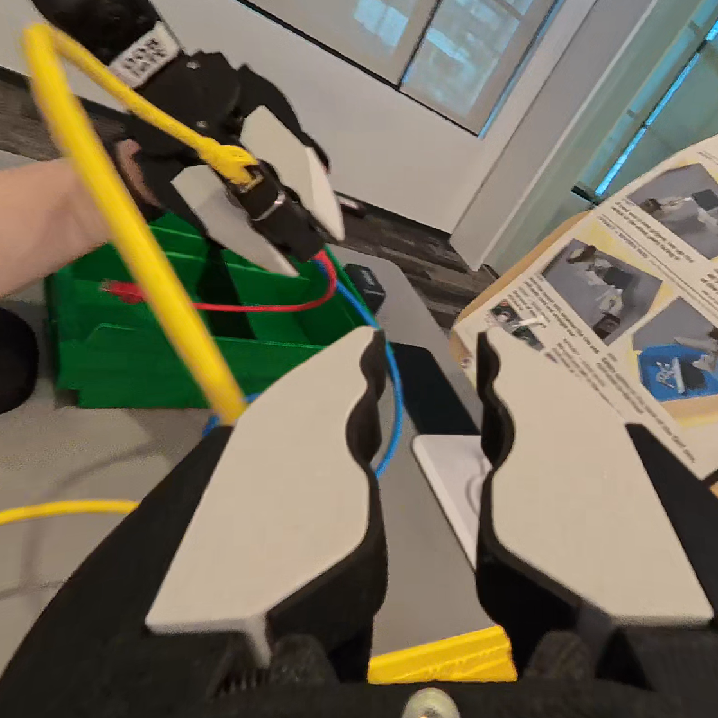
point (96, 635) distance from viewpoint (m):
0.067
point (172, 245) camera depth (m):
0.620
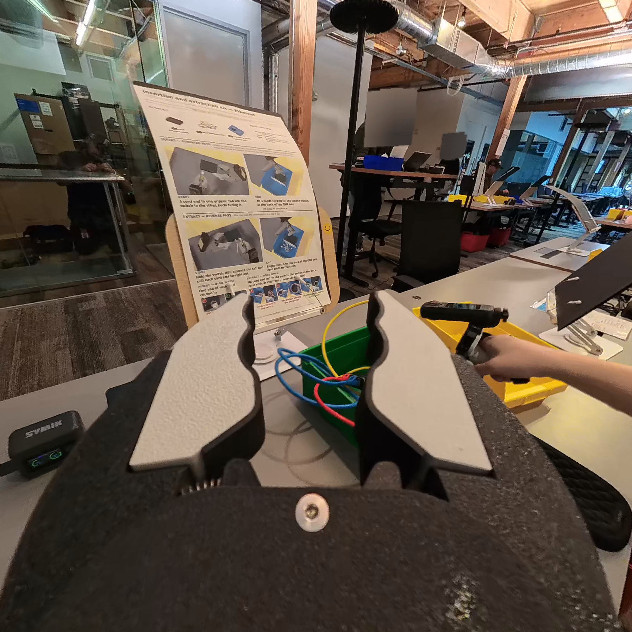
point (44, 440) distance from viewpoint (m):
0.385
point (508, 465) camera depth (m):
0.061
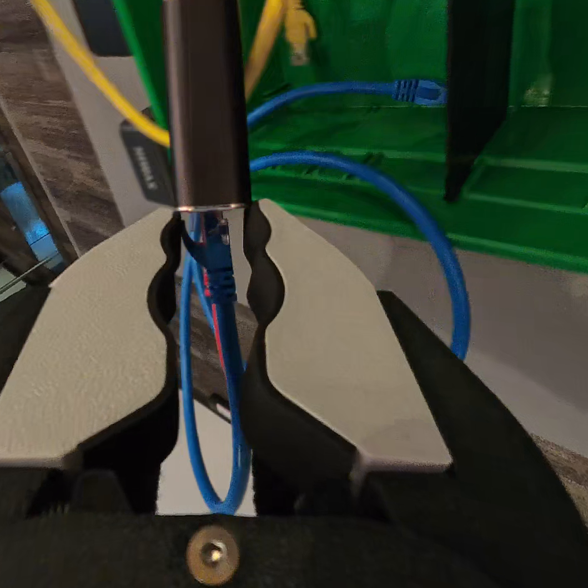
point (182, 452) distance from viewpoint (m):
2.889
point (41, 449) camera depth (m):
0.061
